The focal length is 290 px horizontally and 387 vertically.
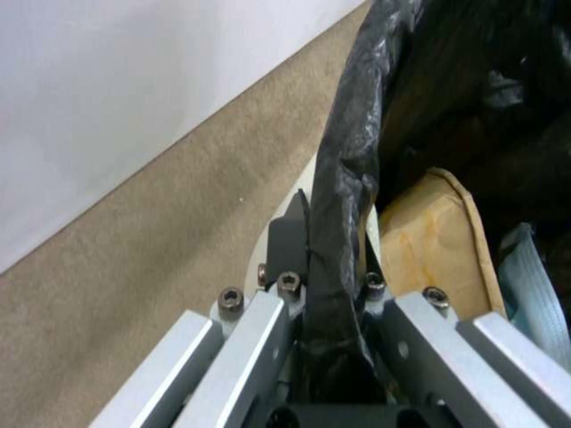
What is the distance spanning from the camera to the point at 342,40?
749 mm

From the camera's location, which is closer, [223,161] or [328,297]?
[328,297]

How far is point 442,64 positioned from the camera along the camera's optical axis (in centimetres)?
15.8

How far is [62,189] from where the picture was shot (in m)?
0.38

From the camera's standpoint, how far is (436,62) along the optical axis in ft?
0.51

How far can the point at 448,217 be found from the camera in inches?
7.58

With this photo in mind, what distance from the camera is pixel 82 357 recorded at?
1.288 ft

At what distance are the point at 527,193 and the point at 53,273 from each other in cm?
53.5

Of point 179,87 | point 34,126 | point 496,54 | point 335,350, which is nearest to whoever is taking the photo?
point 335,350

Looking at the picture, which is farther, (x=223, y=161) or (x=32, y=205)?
(x=223, y=161)

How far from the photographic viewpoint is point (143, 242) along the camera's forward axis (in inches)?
17.72

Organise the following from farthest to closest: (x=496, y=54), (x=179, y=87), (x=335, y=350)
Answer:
(x=179, y=87) → (x=496, y=54) → (x=335, y=350)

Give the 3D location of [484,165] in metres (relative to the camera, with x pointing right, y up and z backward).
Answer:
(0.139, 0.024, -0.201)

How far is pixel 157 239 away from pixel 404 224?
1.246 feet

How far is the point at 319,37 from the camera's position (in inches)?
27.28

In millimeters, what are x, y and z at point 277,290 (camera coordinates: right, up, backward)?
(-2, -20, -96)

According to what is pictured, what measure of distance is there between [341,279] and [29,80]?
344 millimetres

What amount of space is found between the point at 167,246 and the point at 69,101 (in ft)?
0.66

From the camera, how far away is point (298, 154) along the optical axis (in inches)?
23.69

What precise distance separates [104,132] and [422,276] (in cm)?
39.0

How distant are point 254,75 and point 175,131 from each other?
6.84 inches

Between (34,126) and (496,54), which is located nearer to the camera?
(496,54)

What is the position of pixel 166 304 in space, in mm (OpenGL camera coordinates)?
(-180, -106, -443)
